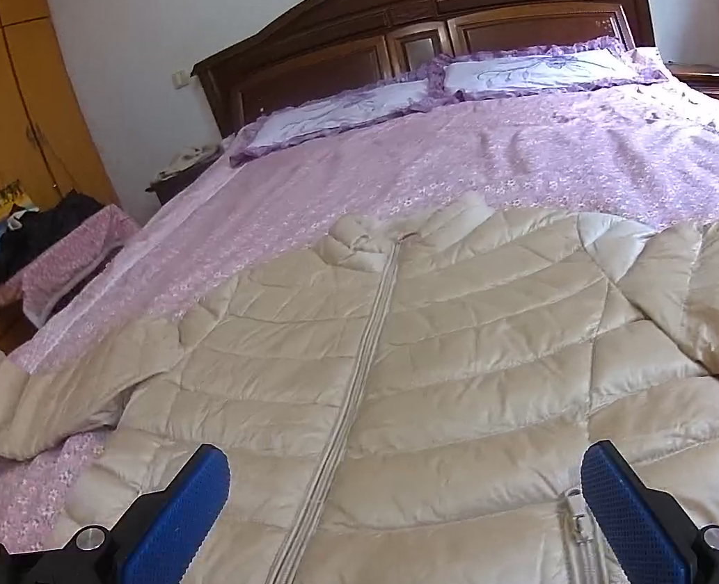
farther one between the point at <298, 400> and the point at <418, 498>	The point at <298, 400>.
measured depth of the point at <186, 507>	82 millimeters.
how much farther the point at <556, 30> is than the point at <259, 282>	930 millimeters.
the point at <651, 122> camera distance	645 millimeters.
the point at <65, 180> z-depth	1912 millimeters.
